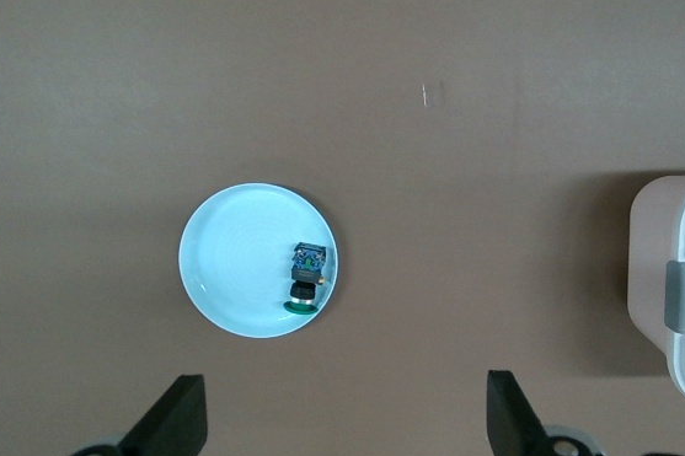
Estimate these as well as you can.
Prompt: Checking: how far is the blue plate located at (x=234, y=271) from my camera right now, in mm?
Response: 569 millimetres

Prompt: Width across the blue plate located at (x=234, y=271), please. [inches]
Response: 7.3 inches

